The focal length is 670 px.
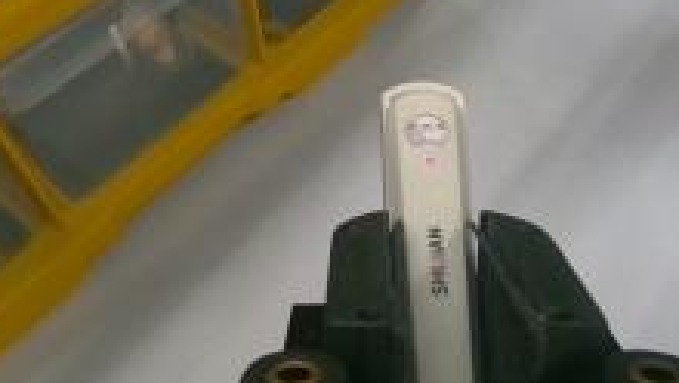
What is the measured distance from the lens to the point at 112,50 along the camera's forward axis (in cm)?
26.4

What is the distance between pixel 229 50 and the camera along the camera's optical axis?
316 mm

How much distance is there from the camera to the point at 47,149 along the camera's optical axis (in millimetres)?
261

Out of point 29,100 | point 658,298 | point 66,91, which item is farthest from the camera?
point 658,298

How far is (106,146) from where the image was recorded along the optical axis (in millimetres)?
285

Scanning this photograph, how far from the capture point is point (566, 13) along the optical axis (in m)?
0.38

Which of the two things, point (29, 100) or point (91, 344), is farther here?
point (91, 344)

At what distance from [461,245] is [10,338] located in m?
0.24

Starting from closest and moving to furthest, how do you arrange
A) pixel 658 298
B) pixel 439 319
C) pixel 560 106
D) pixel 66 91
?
pixel 439 319
pixel 66 91
pixel 658 298
pixel 560 106

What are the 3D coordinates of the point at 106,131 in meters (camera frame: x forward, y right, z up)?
(0.281, -0.095, 0.024)

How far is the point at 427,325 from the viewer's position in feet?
0.29

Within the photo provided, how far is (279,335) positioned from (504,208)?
0.12 metres

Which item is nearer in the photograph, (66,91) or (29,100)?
(29,100)

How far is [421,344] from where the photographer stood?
8.9 centimetres

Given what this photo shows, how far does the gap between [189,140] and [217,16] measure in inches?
2.20

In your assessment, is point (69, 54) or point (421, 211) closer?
point (421, 211)

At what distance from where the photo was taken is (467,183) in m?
0.10

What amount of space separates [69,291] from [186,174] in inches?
3.00

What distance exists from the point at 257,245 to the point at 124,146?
71mm

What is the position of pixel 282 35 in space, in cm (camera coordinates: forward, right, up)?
(34.1, -2.8, 7.7)

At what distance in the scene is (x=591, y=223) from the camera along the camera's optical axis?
0.30 m

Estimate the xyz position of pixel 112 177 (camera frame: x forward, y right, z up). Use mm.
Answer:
(295, -98, 6)

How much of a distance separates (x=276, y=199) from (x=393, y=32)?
12.7cm
